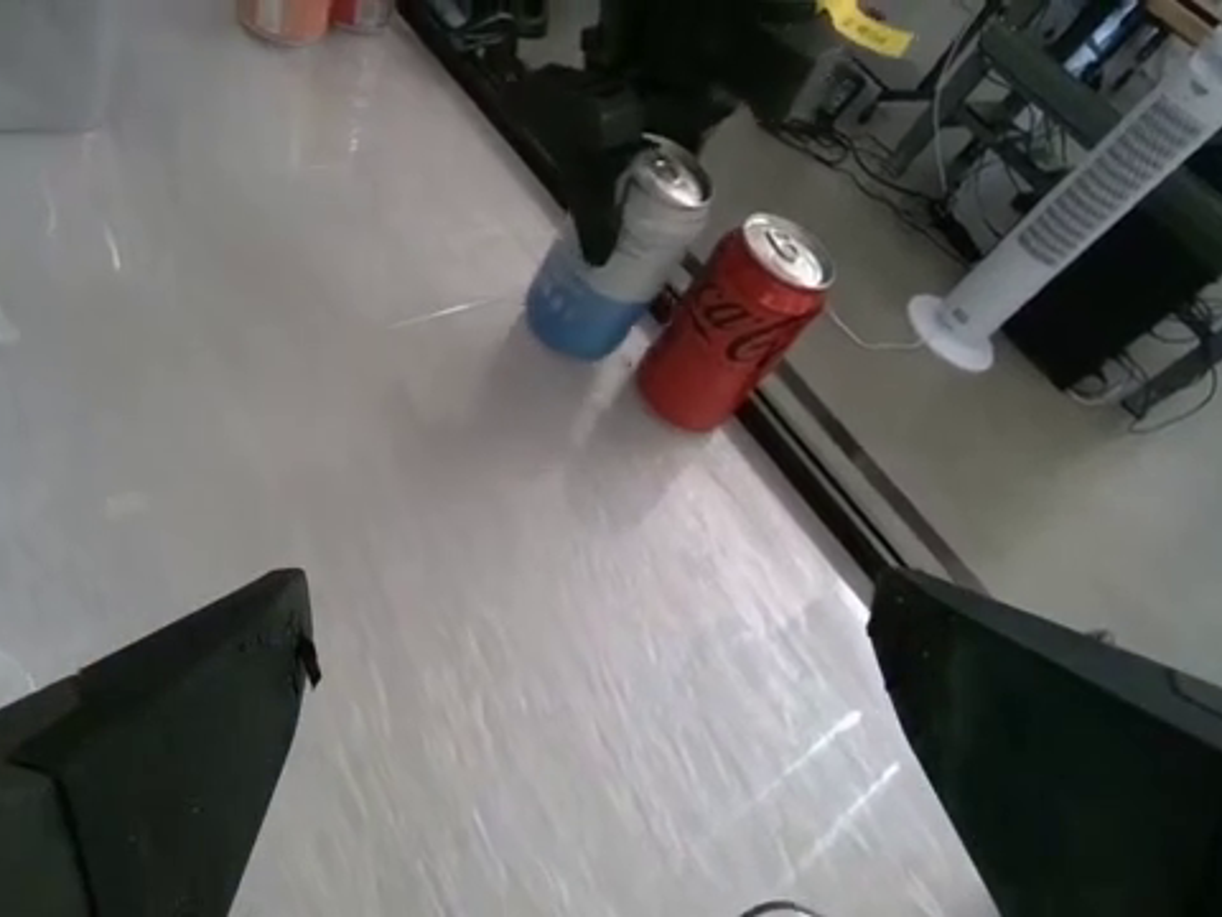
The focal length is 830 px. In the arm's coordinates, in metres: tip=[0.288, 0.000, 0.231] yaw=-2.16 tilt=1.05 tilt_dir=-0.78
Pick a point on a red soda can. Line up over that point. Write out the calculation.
Red soda can: pixel (754, 296)
Going straight down, the gripper lands at: (333, 912)
Error right in the picture ≈ 0.162 m
Error up in the picture ≈ 0.276 m
Picture right, in the arm's axes = (cos(yaw), sin(yaw)) = (cos(-2.16), sin(-2.16)) = (-0.556, -0.831)
Picture up, in the arm's axes = (-sin(yaw), cos(yaw)) = (0.831, -0.556)
Move = error right * picture right + error up * picture up = 0.162 * (-0.556, -0.831) + 0.276 * (0.831, -0.556) = (0.139, -0.288) m
Target = tip + move = (0.288, 0.000) + (0.139, -0.288) = (0.427, -0.288) m
Distance to move = sqrt(0.139^2 + (-0.288)^2) = 0.320 m
Lined up already (within 0.02 m)? 0.320 >= 0.02, so no
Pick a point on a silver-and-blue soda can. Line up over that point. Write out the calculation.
Silver-and-blue soda can: pixel (586, 296)
Going straight down, the gripper lands at: (333, 912)
Error right in the picture ≈ 0.091 m
Error up in the picture ≈ 0.307 m
Picture right, in the arm's axes = (cos(yaw), sin(yaw)) = (cos(-2.16), sin(-2.16)) = (-0.556, -0.831)
Picture up, in the arm's axes = (-sin(yaw), cos(yaw)) = (0.831, -0.556)
Move = error right * picture right + error up * picture up = 0.091 * (-0.556, -0.831) + 0.307 * (0.831, -0.556) = (0.205, -0.246) m
Target = tip + move = (0.288, 0.000) + (0.205, -0.246) = (0.493, -0.246) m
Distance to move = sqrt(0.205^2 + (-0.246)^2) = 0.320 m
Lined up already (within 0.02 m)? 0.320 >= 0.02, so no
